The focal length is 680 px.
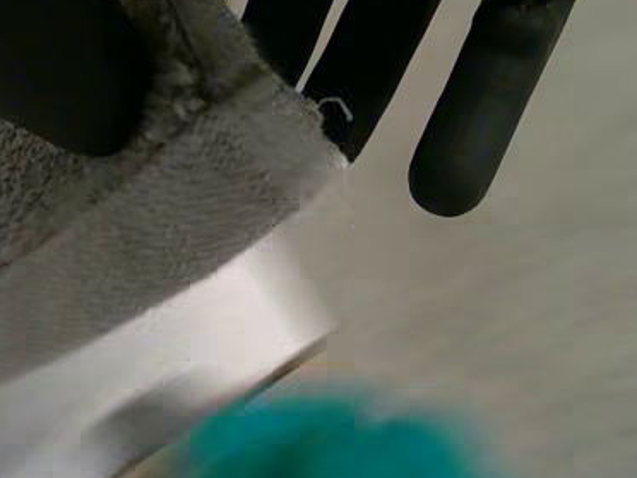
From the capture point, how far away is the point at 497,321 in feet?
1.977

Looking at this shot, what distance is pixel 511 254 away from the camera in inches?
22.76

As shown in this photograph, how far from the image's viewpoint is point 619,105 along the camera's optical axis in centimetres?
51.4

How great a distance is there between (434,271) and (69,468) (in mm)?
360

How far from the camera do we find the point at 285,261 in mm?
636

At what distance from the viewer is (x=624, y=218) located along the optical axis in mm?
541

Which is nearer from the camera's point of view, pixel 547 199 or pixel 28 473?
pixel 28 473

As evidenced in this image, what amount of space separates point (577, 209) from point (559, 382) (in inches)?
6.10

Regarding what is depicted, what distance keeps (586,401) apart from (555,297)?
9.8 centimetres

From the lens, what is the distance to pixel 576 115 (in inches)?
20.65

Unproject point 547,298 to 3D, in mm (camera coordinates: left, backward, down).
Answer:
(-186, -583, 48)

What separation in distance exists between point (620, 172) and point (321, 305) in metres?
0.276

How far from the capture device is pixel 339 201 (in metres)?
0.602

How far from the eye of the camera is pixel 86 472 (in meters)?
0.340

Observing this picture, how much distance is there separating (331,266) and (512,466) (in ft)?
0.802

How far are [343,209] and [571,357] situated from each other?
0.224 metres

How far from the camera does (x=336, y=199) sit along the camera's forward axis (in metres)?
0.603

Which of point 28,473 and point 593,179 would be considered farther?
point 593,179

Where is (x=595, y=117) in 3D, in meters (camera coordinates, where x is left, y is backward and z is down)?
(-0.204, -0.521, -0.091)

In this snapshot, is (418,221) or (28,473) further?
(418,221)

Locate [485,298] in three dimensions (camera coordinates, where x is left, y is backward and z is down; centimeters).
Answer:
(-14.0, -59.8, 5.0)
